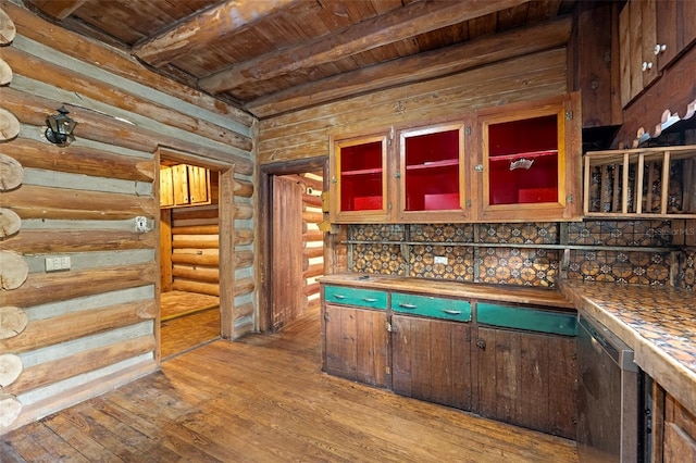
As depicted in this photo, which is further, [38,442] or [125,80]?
[125,80]

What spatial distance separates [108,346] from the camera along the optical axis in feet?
8.14

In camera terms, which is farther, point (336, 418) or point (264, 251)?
point (264, 251)

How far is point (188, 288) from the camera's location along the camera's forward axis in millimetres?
6105

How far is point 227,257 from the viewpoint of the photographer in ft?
12.0

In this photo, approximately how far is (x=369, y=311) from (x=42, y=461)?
2.26 metres

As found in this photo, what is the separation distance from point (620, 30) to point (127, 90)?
3812mm

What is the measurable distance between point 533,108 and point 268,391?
303cm

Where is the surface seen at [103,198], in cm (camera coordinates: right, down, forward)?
(-206, -28, 244)

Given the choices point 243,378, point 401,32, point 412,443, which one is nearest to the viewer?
point 412,443

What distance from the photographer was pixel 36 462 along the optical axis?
171cm

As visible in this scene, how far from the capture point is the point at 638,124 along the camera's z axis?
5.47ft

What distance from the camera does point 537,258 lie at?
2.40 metres

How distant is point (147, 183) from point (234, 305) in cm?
172

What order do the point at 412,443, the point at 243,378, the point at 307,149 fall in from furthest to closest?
1. the point at 307,149
2. the point at 243,378
3. the point at 412,443

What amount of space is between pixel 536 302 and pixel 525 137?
1249 millimetres

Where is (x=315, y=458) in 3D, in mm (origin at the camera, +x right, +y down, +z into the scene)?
(-193, 1367, 1745)

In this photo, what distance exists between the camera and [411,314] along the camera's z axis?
2.34m

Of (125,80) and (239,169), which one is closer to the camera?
(125,80)

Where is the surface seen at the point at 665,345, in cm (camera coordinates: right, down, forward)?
(101, 36, 93)

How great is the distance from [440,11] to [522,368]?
255 cm

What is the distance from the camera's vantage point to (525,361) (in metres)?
1.97

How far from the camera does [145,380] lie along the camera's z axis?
2.63 meters
